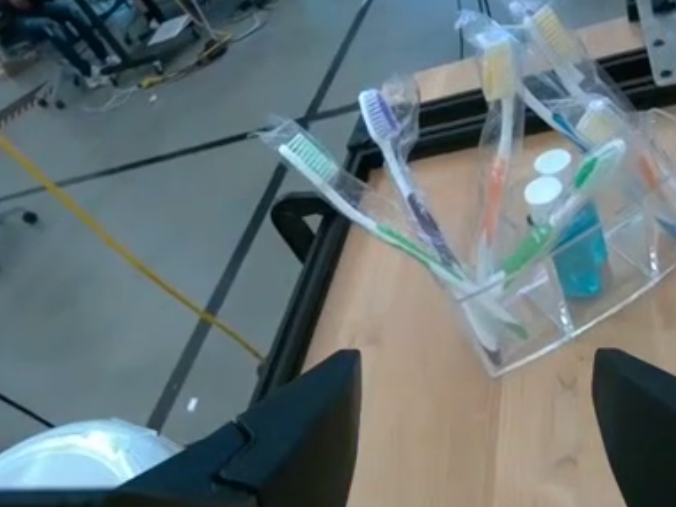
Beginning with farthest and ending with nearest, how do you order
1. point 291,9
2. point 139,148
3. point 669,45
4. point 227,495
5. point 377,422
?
point 291,9, point 139,148, point 669,45, point 377,422, point 227,495

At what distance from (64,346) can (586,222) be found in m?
2.333

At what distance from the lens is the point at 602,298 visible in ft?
1.140

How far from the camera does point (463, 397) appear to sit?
1.163 feet

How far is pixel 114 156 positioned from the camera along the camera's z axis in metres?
3.468

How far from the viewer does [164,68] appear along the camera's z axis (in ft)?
13.310

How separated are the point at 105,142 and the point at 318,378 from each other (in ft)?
12.899

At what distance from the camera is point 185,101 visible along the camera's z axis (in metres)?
3.612

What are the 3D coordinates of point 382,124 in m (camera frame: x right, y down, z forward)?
(0.023, -0.064, 0.288)

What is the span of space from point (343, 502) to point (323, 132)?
2.524 meters

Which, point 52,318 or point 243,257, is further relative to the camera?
point 52,318

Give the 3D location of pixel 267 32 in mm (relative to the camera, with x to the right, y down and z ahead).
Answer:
(-447, -1439, 3877)

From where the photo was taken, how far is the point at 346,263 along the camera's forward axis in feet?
1.652

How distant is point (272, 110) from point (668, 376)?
2.985 meters

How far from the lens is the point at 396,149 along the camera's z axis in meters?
0.290

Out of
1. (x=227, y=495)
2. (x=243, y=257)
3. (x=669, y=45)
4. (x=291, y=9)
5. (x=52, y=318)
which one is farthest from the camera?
(x=291, y=9)

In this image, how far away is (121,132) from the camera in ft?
12.178

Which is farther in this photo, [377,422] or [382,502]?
[377,422]

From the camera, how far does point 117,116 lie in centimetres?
396.3

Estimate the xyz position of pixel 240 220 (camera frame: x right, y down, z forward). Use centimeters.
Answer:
(-37.5, -12.8, 235.0)

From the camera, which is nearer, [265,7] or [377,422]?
[377,422]

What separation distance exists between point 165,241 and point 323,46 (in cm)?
147.1

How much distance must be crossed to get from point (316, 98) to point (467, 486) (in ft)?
8.733
